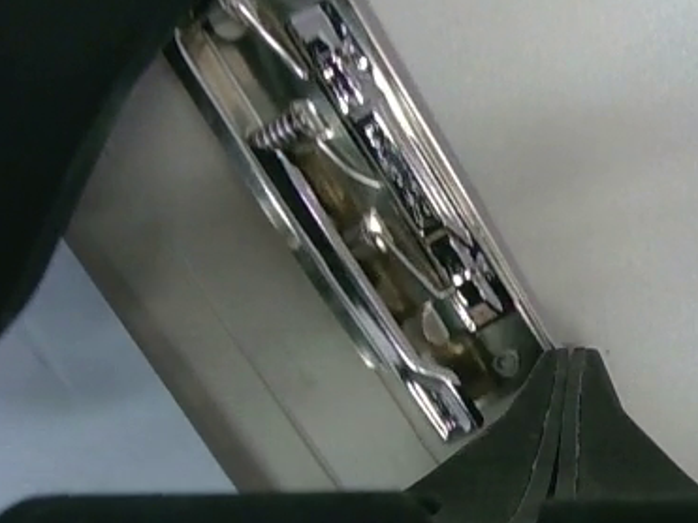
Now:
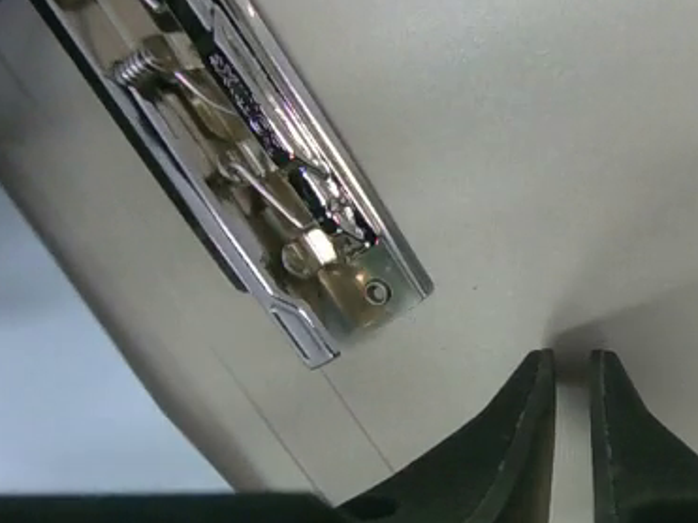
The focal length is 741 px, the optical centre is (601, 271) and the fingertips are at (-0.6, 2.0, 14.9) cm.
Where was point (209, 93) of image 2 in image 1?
[356, 160]
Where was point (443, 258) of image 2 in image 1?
[580, 323]
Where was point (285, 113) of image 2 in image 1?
[436, 182]
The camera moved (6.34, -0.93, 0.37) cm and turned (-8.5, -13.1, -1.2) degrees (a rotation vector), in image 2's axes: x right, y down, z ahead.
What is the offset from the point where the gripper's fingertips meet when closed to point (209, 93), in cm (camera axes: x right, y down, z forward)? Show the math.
Same point in image 1: (356, 160)
Lens distortion: small
Without the rotation = (356, 160) rotated by (8.5, 13.1, 1.2) degrees = (532, 49)
Disparity in x = 532 - 209 = 323 px
Pixels from centre = 532 - 601 = -69 px
Depth = (focal length * move right - pixels from centre * move ahead) / disparity = (741 * 6.34 - (-69) * 0.37) / 323 = (4697.94 - (-25.53)) / 323 = 4723.47 / 323 = 14.6 cm
Right of the camera = (x - centre x) * depth / focal length = (209 - 601) * 14.6 / 741 = -7.7 cm
Down from the camera = (y - centre y) * depth / focal length = (93 - 271) * 14.6 / 741 = -3.5 cm
Offset = (right, down, depth) - fingertips = (-7.7, -3.5, 14.6) - (-0.6, 2.0, 14.9) = (-7.1, -5.5, -0.3) cm
Between the fingers? no
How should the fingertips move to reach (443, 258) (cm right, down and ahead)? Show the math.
Same point in image 1: (580, 323)
Lens distortion: small
Without the rotation = (580, 323) rotated by (8.5, 13.1, 1.2) degrees = (752, 214)
Disparity in x = 752 - 443 = 309 px
Pixels from centre = 752 - 601 = 151 px
Depth = (focal length * move right - pixels from centre * move ahead) / disparity = (741 * 6.34 - 151 * 0.37) / 309 = (4697.94 - 55.87) / 309 = 4642.07 / 309 = 15.0 cm
Right of the camera = (x - centre x) * depth / focal length = (443 - 601) * 15.0 / 741 = -3.2 cm
Down from the camera = (y - centre y) * depth / focal length = (258 - 271) * 15.0 / 741 = -0.3 cm
Offset = (right, down, depth) - fingertips = (-3.2, -0.3, 15.0) - (-0.6, 2.0, 14.9) = (-2.6, -2.3, 0.1) cm
Between the fingers? no
